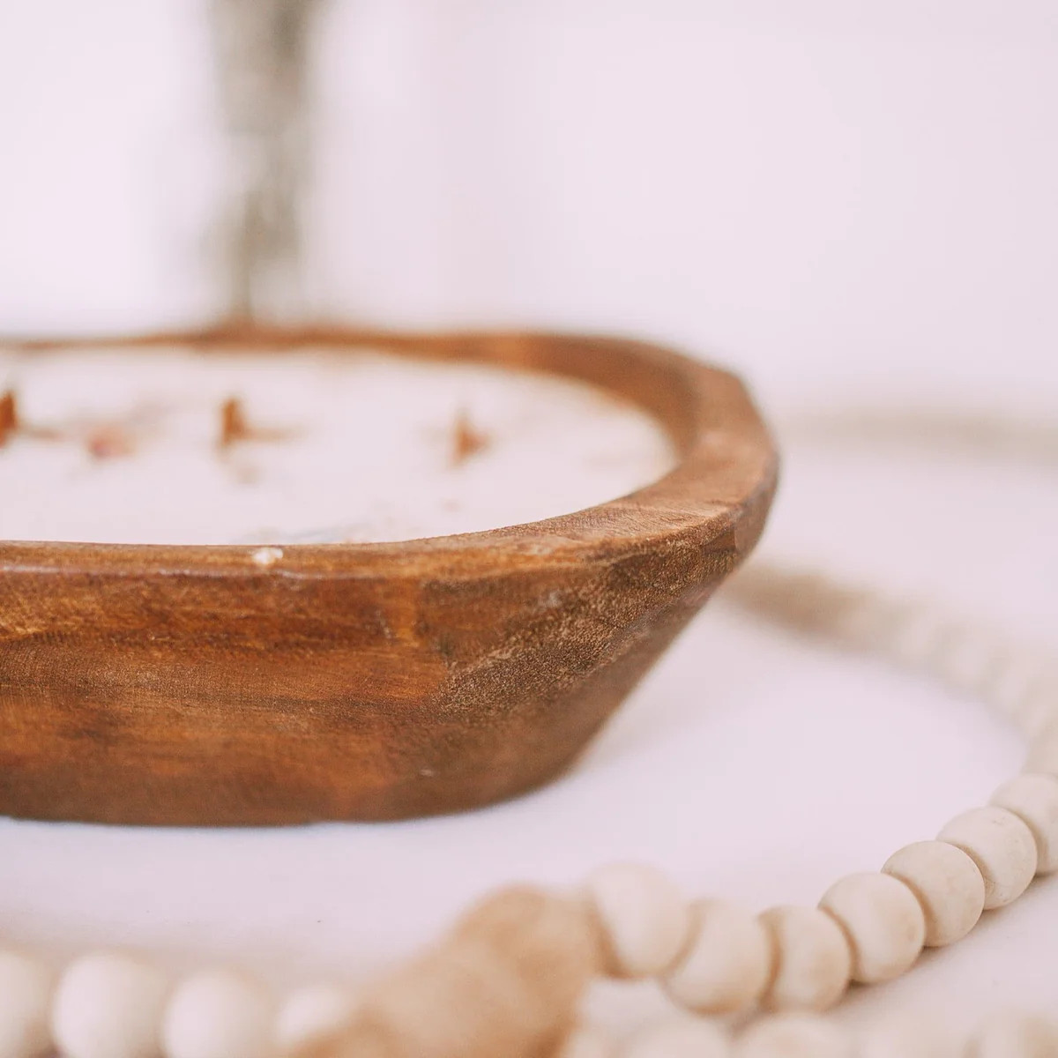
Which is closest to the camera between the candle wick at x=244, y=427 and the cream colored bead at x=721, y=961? the cream colored bead
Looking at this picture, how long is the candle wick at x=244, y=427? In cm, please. 1.5 cm
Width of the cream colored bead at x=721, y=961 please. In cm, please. 1.6 cm
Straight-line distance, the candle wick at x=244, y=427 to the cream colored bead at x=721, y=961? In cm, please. 16.6 cm
